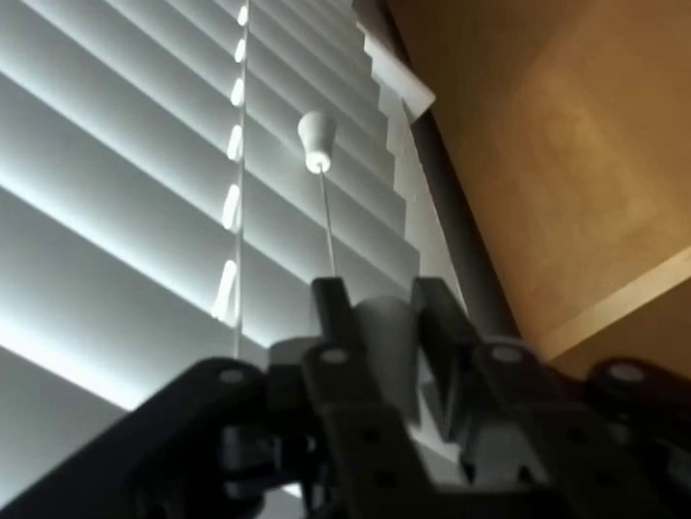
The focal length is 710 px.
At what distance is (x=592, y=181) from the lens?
65.0cm

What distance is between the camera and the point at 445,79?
0.886 metres

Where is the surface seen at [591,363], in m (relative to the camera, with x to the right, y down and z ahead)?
(0.192, 0.083, 0.597)

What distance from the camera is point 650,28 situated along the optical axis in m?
0.679

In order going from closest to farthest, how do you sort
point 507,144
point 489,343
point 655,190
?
point 489,343
point 655,190
point 507,144

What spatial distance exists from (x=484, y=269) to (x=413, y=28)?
45.2cm

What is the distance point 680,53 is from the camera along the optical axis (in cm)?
64.3

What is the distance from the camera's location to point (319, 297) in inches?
6.18

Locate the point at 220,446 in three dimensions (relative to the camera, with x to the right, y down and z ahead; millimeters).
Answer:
(-20, 30, 113)

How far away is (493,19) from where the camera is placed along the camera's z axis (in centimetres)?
86.6

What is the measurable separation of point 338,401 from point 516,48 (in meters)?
0.768

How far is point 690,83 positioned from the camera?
62.1 centimetres

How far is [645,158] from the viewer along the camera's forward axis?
2.037ft

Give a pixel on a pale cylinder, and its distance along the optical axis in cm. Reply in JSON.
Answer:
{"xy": [390, 342], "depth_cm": 16.2}

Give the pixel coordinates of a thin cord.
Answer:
(328, 216)

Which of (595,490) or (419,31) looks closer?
(595,490)

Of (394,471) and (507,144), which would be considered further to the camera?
(507,144)

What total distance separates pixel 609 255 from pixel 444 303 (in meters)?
0.482
